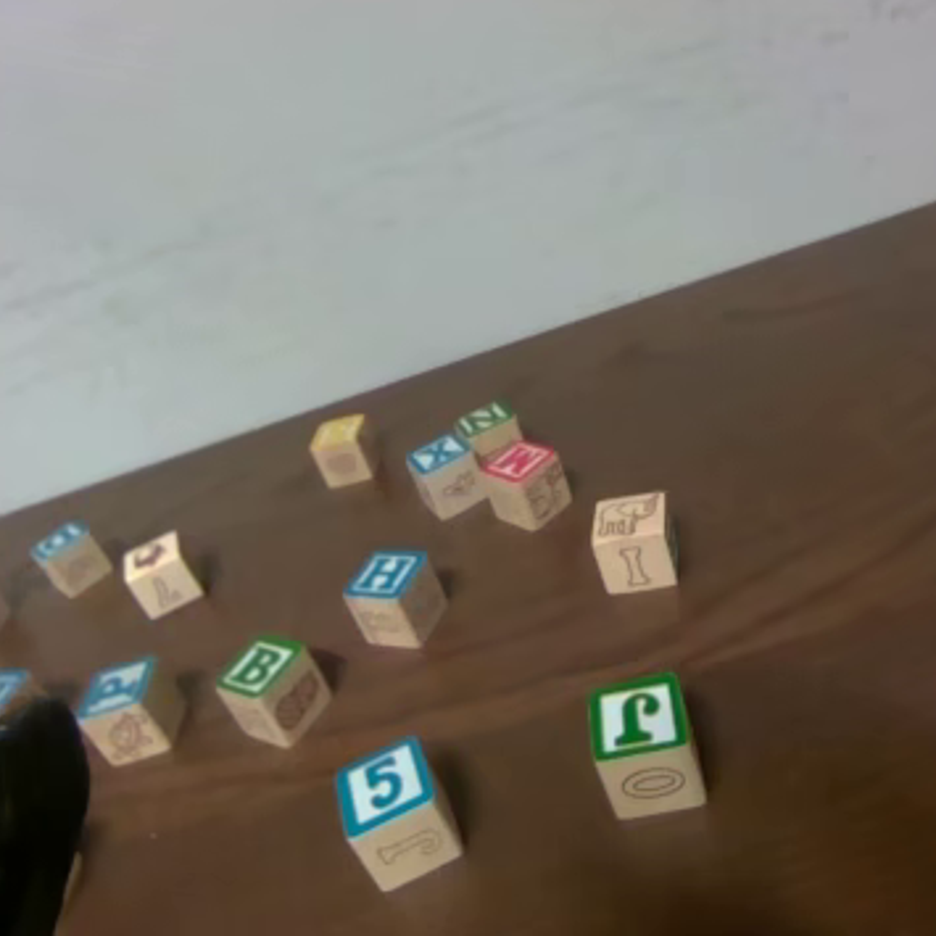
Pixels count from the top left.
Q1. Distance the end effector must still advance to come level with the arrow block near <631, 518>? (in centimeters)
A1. 24.3cm.

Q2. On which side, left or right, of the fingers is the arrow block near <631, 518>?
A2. Right for the arrow block near <631, 518>.

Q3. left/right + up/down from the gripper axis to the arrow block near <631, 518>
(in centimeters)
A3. Move 5.2cm to the right and 10.0cm down.

